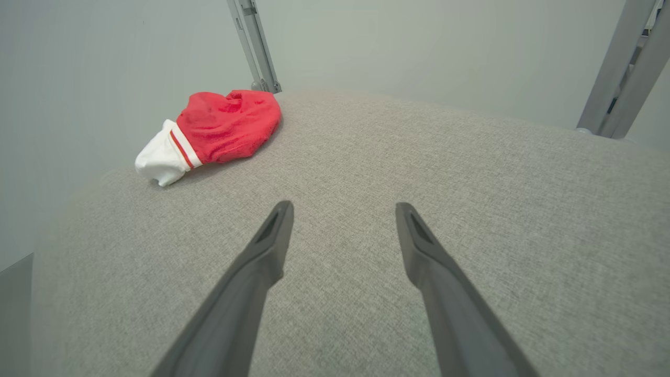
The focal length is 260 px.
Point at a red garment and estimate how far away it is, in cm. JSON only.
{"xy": [226, 124], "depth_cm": 30.5}
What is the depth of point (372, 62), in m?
0.693
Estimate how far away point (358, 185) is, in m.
0.223
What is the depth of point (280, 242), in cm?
8.9
